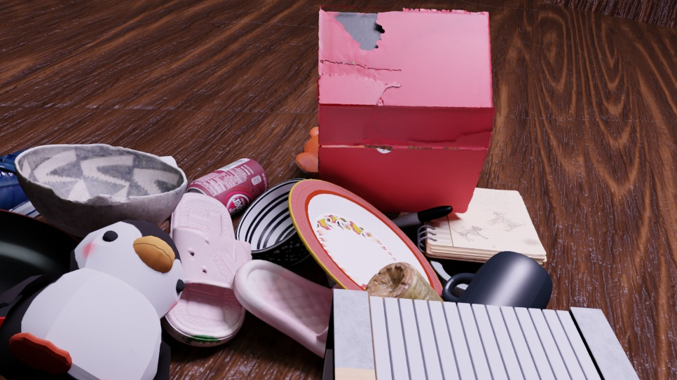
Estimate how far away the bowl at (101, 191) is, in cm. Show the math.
Opposite edges: (19, 183), (187, 183)
True span across the view ≈ 19.1 cm
Apparent span = 187 - 19 = 168 px
Focal length ≈ 640 px
Distance = focal length × true span / apparent span = 640 × 19.1 / 168 = 72.8 cm
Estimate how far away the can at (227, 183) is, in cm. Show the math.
Opposite edges: (187, 191), (252, 159)
True span across the view ≈ 9.9 cm
Apparent span = √((252 - 187)² + (191 - 159)²) = 72 px
Distance = focal length × true span / apparent span = 640 × 9.9 / 72 = 88.0 cm
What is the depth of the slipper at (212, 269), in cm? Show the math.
Opposite edges: (211, 197), (201, 347)
True span across the view ≈ 17.0 cm
Apparent span = √((211 - 201)² + (347 - 197)²) = 150 px
Distance = focal length × true span / apparent span = 640 × 17.0 / 150 = 72.5 cm
